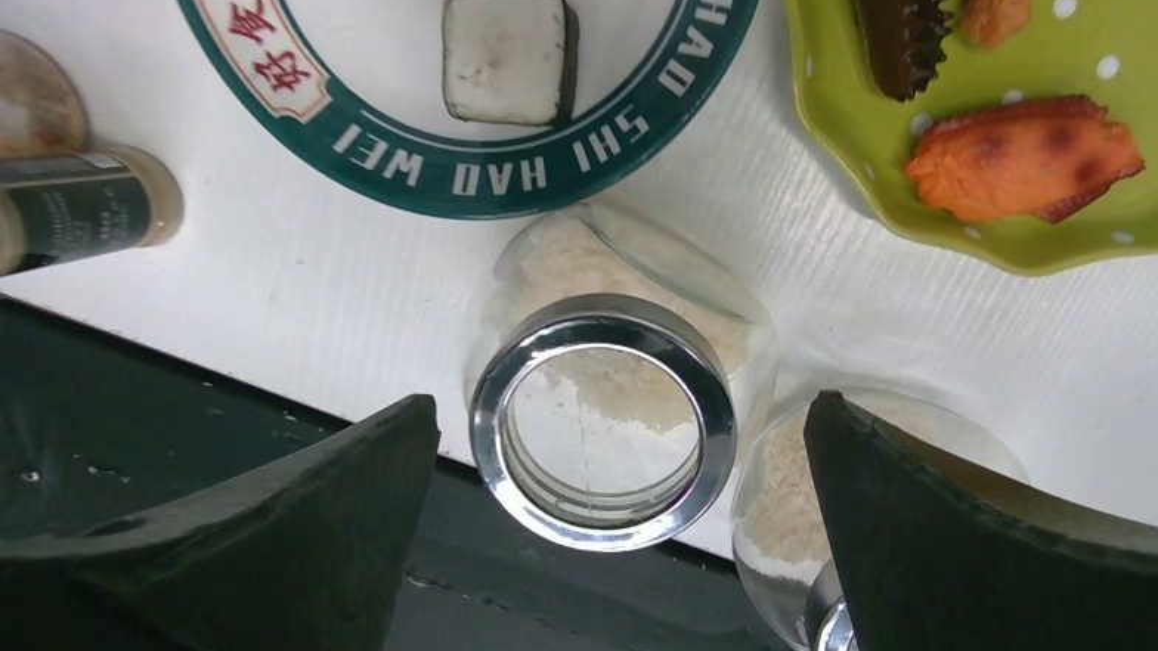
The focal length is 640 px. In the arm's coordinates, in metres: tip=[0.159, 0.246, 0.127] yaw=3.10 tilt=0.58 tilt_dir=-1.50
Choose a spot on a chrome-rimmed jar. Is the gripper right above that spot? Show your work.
Chrome-rimmed jar: at (621, 287)
Going straight down, the gripper lands at: (626, 383)
Gap right in the picture: about -0.002 m
Gap up in the picture: about 0.023 m
Picture right, in the arm's axes = (cos(yaw), sin(yaw)) = (cos(3.10), sin(3.10)) = (-0.999, 0.042)
Picture up, in the arm's axes = (-sin(yaw), cos(yaw)) = (-0.042, -0.999)
Move = gap right * picture right + gap up * picture up = -0.002 * (-0.999, 0.042) + 0.023 * (-0.042, -0.999) = (0.001, -0.023) m
Target = tip + move = (0.159, 0.246) + (0.001, -0.023) = (0.160, 0.223) m
Distance to move = sqrt(0.001^2 + (-0.023)^2) = 0.023 m
Lined up (within 0.02 m)? 0.023 >= 0.02, so no
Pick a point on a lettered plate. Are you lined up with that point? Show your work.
Lettered plate: at (488, 176)
Going straight down, the gripper lands at: (626, 383)
Gap right in the picture: about -0.056 m
Gap up in the picture: about 0.047 m
Picture right, in the arm's axes = (cos(yaw), sin(yaw)) = (cos(3.10), sin(3.10)) = (-0.999, 0.042)
Picture up, in the arm's axes = (-sin(yaw), cos(yaw)) = (-0.042, -0.999)
Move = gap right * picture right + gap up * picture up = -0.056 * (-0.999, 0.042) + 0.047 * (-0.042, -0.999) = (0.054, -0.049) m
Target = tip + move = (0.159, 0.246) + (0.054, -0.049) = (0.213, 0.197) m
Distance to move = sqrt(0.054^2 + (-0.049)^2) = 0.073 m
Lined up (within 0.02 m)? 0.073 >= 0.02, so no
